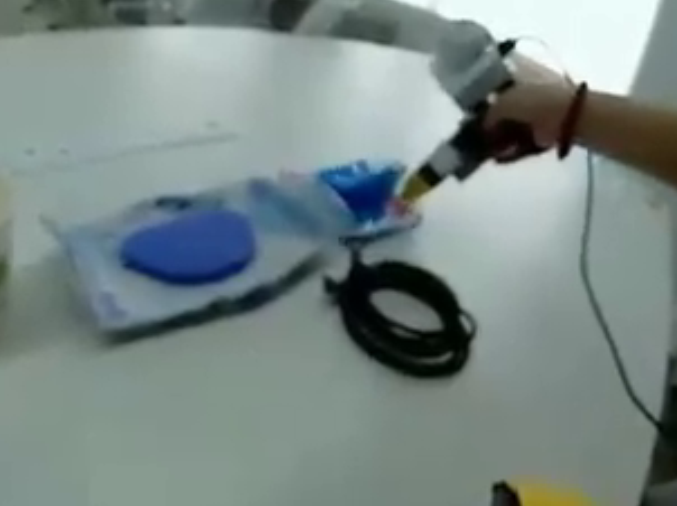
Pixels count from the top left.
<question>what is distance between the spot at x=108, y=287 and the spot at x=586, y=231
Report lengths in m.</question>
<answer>0.74</answer>
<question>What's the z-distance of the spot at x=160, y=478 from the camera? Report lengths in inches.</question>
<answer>8</answer>
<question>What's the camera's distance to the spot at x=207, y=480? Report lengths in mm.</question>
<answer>208</answer>
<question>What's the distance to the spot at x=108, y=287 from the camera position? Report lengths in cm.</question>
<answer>27</answer>
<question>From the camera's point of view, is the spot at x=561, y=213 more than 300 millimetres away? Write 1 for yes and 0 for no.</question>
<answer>1</answer>
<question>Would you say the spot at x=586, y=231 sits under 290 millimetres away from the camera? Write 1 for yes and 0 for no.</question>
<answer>0</answer>
